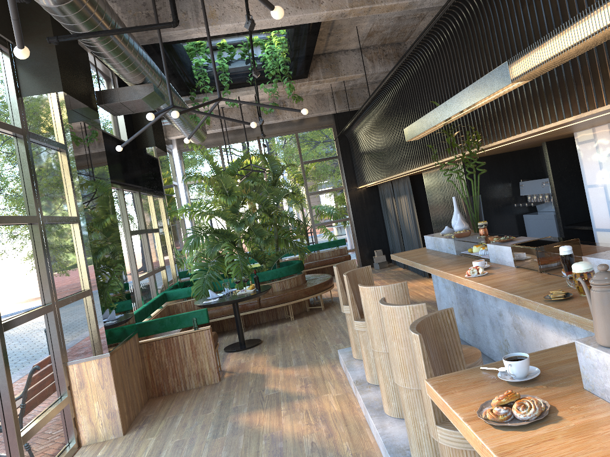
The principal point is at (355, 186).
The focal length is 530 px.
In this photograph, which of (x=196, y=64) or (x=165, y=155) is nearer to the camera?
(x=196, y=64)

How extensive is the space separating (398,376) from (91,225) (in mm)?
3522

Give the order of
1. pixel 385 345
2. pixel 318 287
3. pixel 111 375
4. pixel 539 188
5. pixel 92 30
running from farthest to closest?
1. pixel 318 287
2. pixel 539 188
3. pixel 111 375
4. pixel 92 30
5. pixel 385 345

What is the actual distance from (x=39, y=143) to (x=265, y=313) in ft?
16.3

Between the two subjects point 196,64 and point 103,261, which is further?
point 196,64

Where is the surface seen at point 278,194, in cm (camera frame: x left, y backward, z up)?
(140, -966, -16)

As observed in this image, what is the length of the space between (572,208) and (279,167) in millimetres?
5354

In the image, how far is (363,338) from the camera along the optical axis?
461cm

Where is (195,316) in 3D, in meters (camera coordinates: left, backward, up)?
(1.83, -6.05, -1.49)

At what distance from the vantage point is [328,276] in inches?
381

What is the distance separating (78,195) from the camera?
4958 millimetres

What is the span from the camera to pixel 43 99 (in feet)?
16.3

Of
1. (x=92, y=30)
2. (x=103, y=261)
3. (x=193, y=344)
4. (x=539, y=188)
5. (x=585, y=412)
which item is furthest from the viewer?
(x=539, y=188)

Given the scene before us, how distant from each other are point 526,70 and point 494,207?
4565 millimetres

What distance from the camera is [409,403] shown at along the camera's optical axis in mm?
3068

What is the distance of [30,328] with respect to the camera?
4456 mm

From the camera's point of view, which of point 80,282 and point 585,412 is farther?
point 80,282

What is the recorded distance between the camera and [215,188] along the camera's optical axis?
31.7ft

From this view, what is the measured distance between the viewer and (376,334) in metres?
3.83

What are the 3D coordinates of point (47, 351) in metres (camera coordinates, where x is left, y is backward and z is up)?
(2.72, -4.69, -1.47)

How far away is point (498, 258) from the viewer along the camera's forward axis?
13.6 ft

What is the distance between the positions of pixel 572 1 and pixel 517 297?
83.5 inches

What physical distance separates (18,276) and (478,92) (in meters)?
4.02
